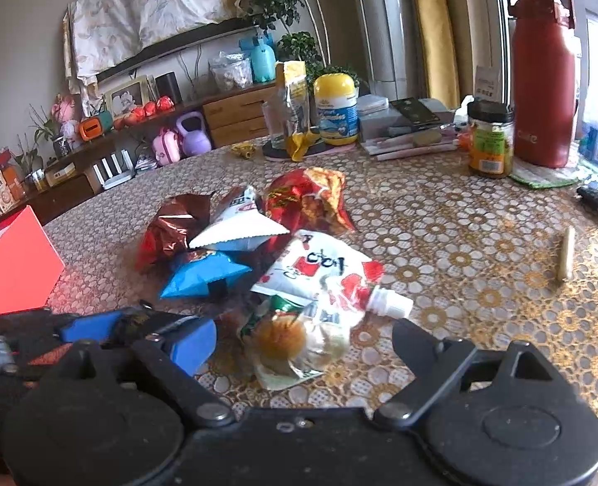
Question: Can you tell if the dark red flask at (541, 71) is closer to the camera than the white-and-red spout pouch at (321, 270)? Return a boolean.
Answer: False

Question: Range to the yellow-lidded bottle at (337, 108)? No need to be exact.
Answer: 42 centimeters.

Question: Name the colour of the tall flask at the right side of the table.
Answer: The tall flask is red.

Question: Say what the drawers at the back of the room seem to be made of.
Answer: The drawers seem to be made of wood.

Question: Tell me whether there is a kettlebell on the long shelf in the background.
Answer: Yes, a kettlebell is sitting on the shelf in the background.

